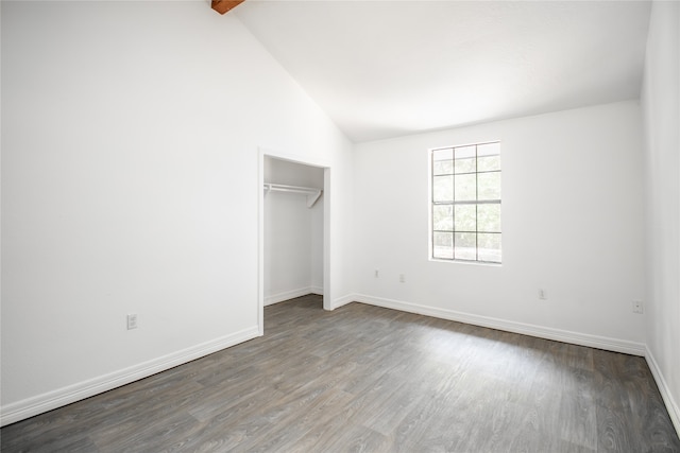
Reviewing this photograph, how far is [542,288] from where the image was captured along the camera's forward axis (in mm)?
3598

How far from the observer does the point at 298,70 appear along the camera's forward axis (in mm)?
3873

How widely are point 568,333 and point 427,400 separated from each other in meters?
2.12

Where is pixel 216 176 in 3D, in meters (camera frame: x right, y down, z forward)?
(-1.25, -0.50, 3.23)

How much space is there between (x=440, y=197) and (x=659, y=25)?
8.68 feet

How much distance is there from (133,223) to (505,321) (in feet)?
13.2

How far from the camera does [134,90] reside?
2.64m

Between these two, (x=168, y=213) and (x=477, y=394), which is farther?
(x=168, y=213)

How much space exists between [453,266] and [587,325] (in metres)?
1.49

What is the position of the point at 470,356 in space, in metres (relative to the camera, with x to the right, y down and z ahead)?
(1.25, 1.26, 3.08)

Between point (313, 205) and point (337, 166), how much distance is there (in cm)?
112

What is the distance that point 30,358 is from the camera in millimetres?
2150

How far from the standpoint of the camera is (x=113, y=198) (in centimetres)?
252

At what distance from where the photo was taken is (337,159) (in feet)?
15.8

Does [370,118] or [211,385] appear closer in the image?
[211,385]

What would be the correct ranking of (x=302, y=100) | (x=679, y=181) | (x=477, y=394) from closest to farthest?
(x=679, y=181) < (x=477, y=394) < (x=302, y=100)

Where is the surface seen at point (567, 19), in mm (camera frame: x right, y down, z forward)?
(1755, -1595, 2465)

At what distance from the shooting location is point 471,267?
4078mm

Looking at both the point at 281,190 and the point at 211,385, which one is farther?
the point at 281,190

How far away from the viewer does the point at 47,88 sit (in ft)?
7.25

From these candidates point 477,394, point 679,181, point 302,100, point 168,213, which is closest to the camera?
point 679,181

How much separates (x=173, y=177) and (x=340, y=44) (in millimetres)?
2125

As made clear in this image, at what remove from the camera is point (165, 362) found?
2824 millimetres
